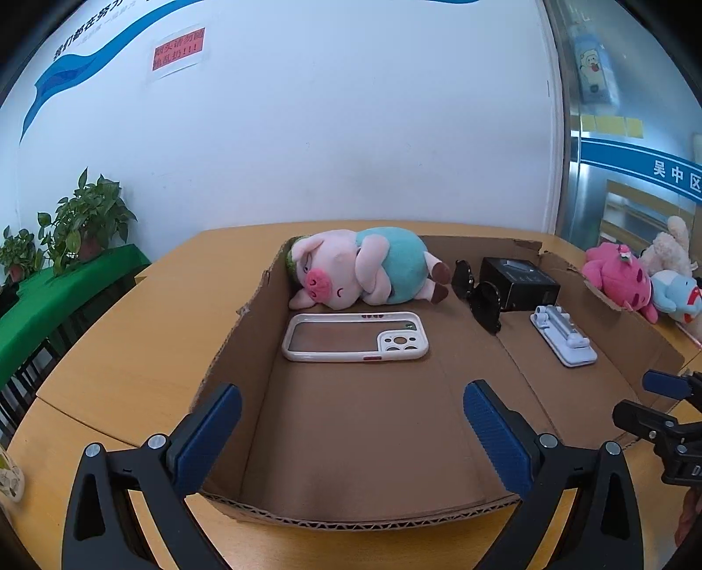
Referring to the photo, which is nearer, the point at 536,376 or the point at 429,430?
the point at 429,430

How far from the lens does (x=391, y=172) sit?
2.420ft

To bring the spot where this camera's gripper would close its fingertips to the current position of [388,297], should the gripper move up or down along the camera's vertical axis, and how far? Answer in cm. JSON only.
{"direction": "up", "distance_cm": 4.2}

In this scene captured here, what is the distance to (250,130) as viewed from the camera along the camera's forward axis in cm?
63.4

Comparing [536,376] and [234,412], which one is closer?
[234,412]

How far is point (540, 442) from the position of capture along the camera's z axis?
0.198 ft

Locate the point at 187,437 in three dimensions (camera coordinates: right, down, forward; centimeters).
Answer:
(-5.2, 4.2, 6.6)

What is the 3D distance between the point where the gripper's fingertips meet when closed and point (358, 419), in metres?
0.09

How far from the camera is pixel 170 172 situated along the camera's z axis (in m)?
0.66

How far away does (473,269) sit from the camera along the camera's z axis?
15.70 inches

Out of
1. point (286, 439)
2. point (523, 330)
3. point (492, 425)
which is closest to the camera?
point (492, 425)

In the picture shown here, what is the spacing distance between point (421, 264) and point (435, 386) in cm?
14.4

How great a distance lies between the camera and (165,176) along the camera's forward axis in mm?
662

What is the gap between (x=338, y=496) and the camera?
0.474 feet

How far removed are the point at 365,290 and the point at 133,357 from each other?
30.9 centimetres

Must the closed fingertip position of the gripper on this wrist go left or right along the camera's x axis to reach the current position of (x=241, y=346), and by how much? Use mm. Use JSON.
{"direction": "left", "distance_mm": 80}

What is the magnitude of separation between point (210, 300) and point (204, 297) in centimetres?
1.7

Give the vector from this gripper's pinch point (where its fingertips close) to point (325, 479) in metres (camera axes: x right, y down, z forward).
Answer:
(-0.017, 0.086, 0.026)

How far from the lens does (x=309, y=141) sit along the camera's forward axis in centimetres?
67.3

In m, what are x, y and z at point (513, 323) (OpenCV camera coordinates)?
(0.215, 0.026, 0.308)

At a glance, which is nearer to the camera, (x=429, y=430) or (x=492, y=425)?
(x=492, y=425)

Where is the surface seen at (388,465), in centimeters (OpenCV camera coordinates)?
(2.6, 11.5, 16.5)

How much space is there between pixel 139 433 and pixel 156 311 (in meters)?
0.24

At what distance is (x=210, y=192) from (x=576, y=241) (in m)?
1.34

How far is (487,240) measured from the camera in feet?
1.26

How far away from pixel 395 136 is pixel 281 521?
0.85m

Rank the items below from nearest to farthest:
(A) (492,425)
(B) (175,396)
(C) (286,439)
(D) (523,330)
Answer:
(A) (492,425)
(C) (286,439)
(B) (175,396)
(D) (523,330)
